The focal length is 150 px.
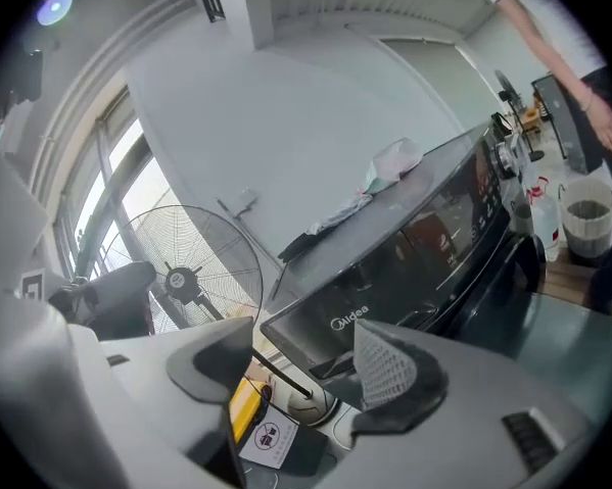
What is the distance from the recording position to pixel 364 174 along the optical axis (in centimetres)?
88.3

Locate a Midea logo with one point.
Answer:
[347,321]

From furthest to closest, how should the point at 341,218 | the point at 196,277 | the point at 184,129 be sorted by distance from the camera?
the point at 184,129, the point at 196,277, the point at 341,218

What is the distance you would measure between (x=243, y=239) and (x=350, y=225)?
2.250 ft

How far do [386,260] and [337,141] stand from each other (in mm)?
980

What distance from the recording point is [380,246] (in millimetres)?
149

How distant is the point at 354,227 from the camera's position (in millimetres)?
282

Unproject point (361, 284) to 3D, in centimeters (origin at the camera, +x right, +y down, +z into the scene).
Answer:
(5.8, 4.2, 15.4)

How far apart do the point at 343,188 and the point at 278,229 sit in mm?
458

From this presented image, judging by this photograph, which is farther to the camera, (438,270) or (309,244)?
(309,244)

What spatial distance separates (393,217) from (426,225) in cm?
3.9

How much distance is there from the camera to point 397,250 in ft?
0.483

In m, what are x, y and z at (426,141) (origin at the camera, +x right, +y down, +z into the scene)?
(0.953, -0.822, 0.902)

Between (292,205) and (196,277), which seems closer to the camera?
(196,277)

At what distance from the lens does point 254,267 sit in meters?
0.852

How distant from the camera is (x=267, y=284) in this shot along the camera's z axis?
0.861 meters

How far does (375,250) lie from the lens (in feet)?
0.492

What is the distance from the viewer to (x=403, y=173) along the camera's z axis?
1.115 feet
